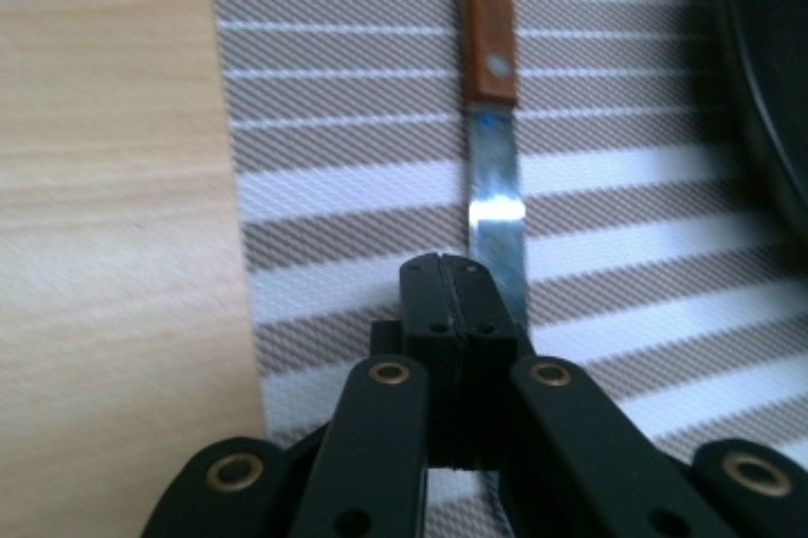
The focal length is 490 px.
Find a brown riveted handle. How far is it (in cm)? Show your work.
Position in the image: (494, 77)
Edges: (463, 54), (514, 52)
Size in the image = sqrt((514 - 463)**2 + (54 - 52)**2) = 51 px
Physical size ~ 1.3 cm
Distance from the camera = focal length * physical size / size in the image = 490 * 1.3 / 51 = 12.5 cm
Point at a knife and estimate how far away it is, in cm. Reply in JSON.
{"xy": [497, 209], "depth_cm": 12.4}
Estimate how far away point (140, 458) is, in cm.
9.4
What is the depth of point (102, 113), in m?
0.104
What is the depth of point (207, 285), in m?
0.103
